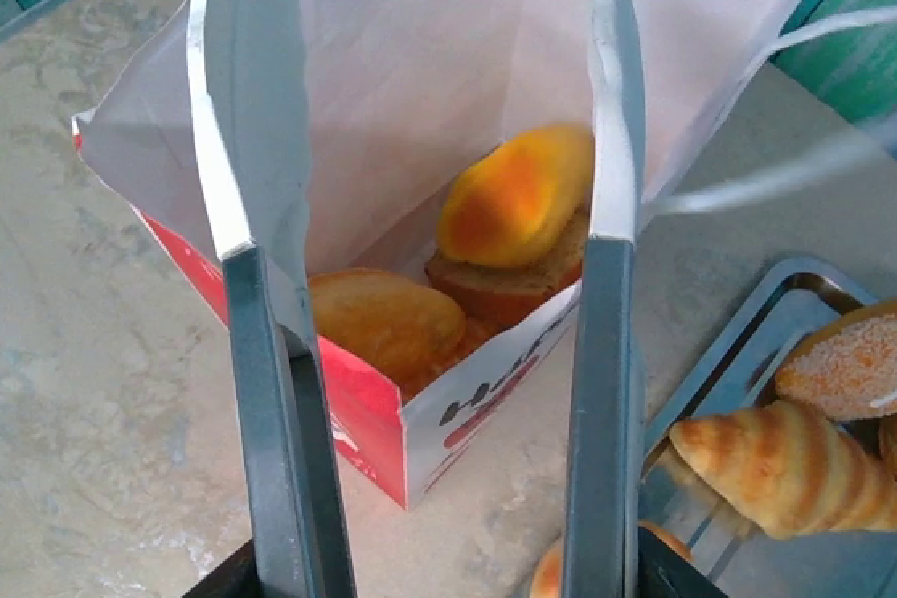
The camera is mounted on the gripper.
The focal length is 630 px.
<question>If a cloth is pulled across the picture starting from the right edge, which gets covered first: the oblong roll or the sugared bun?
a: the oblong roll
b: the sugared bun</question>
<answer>b</answer>
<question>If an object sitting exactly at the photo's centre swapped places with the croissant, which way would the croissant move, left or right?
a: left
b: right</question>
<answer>a</answer>
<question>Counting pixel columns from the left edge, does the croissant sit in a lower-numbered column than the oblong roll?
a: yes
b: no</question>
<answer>b</answer>
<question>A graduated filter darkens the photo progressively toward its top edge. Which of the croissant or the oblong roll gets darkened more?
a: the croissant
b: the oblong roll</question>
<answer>b</answer>
